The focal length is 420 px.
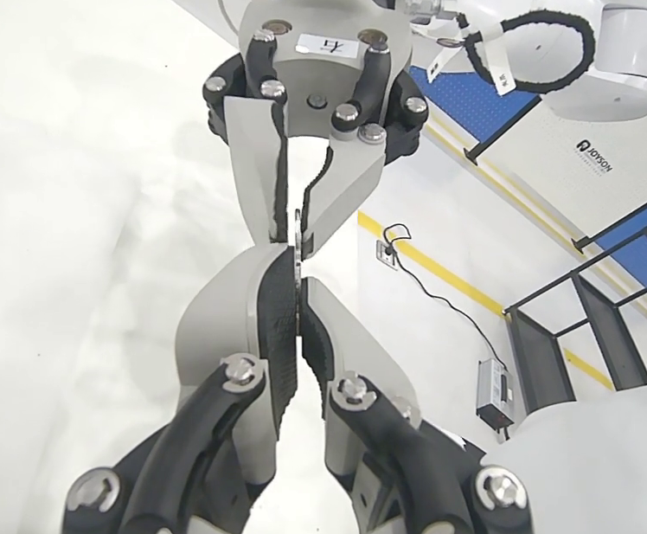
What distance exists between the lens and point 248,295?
0.101 m

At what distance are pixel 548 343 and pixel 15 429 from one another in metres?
2.404

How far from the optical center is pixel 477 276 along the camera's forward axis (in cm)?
232.1

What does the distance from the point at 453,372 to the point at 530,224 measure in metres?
2.248

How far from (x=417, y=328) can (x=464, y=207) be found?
139.4 centimetres

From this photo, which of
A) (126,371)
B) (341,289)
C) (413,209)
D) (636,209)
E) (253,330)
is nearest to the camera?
(253,330)

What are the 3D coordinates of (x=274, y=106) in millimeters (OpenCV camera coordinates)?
(-17, -56, 147)

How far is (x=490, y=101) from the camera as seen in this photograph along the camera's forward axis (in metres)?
3.176

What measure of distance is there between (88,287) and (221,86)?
0.165 m

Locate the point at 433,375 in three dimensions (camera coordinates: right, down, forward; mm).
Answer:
(428, 419, 1600)

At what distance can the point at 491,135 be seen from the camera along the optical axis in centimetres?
336.1

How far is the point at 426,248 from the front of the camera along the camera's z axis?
2171 mm

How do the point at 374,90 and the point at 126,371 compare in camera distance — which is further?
the point at 126,371

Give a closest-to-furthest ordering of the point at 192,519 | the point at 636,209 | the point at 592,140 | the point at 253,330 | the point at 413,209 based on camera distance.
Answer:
1. the point at 192,519
2. the point at 253,330
3. the point at 413,209
4. the point at 592,140
5. the point at 636,209

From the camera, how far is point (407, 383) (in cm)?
9.2

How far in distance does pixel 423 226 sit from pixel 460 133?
4.799ft

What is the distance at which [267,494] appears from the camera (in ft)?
0.839

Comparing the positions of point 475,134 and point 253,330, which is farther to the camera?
point 475,134

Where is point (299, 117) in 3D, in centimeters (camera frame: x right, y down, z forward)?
(-1.0, -6.5, 18.1)

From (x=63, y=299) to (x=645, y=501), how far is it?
439mm

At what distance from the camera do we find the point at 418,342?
1.669 metres

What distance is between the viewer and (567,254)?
3.639 metres

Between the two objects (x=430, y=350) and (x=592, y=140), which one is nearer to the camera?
(x=430, y=350)
